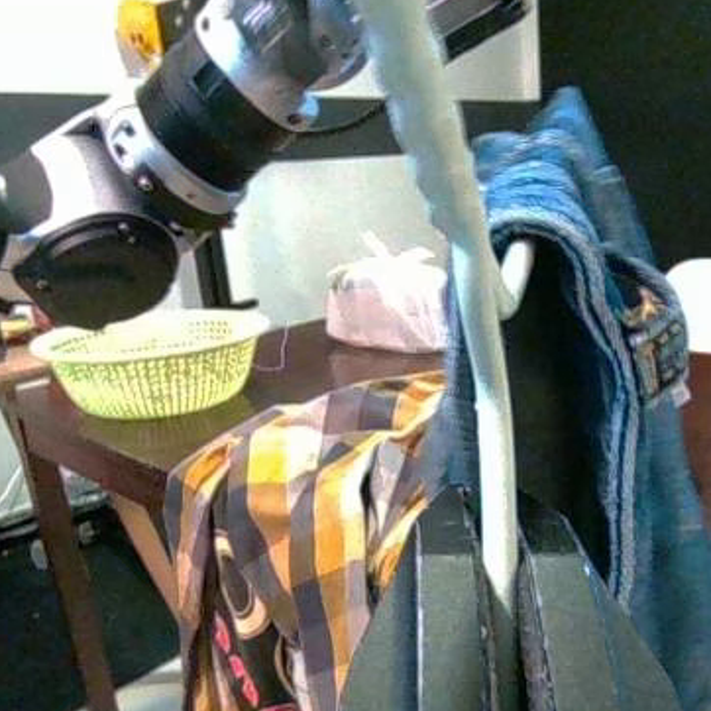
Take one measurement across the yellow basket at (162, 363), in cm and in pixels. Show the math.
Actual size ≈ 22.7 cm
Endpoints: (59, 381), (253, 348)
Size in pixels = √((253 - 59)² + (381 - 348)²) = 197 px
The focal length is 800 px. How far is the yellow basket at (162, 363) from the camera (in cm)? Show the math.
Depth = focal length · actual size / size in pixels = 800 · 22.7 / 197 = 92.2 cm
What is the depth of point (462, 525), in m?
0.085
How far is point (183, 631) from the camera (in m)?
0.785
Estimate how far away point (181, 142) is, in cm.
31.1
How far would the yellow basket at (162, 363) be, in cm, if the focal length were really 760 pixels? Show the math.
Depth = focal length · actual size / size in pixels = 760 · 22.7 / 197 = 87.6 cm
